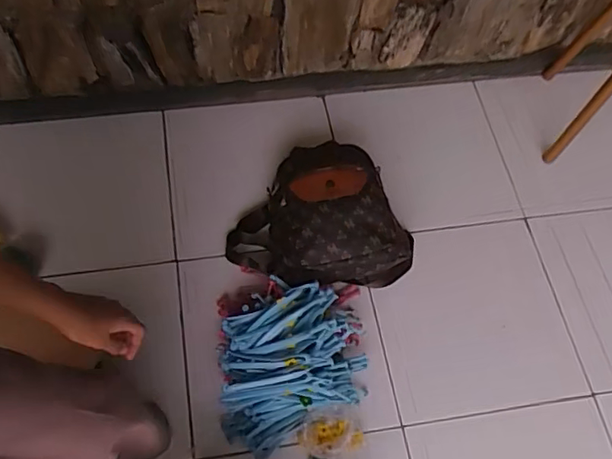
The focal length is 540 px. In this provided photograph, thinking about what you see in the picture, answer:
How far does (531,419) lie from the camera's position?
1.07 m

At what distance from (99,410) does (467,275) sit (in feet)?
2.72

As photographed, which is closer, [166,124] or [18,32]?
[18,32]

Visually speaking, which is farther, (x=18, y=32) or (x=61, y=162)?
(x=61, y=162)

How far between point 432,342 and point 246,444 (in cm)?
42.8

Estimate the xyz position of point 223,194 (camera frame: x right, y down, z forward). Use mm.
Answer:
(-216, -90, 1407)

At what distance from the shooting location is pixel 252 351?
0.97 meters

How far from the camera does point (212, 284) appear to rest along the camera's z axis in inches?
43.04

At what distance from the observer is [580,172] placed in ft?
4.54

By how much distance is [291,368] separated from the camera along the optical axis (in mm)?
947

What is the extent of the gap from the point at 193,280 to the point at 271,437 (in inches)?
13.31

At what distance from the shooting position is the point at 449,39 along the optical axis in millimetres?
1247

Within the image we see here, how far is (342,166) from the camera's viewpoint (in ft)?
3.50

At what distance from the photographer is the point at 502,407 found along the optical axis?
1079 mm

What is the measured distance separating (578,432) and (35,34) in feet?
4.20

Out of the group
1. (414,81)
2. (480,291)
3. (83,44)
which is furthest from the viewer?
(414,81)

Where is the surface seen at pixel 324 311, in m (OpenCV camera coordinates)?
(0.032, 0.147, 0.984)

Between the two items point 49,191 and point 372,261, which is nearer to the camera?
point 372,261

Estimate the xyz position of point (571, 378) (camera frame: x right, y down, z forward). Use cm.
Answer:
(52.5, 29.6, 111.7)

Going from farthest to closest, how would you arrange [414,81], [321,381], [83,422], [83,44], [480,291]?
[414,81], [480,291], [83,44], [321,381], [83,422]

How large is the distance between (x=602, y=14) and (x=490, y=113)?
0.30 m

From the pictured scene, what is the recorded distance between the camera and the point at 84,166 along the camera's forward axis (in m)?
1.26

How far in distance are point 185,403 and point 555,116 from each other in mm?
1119
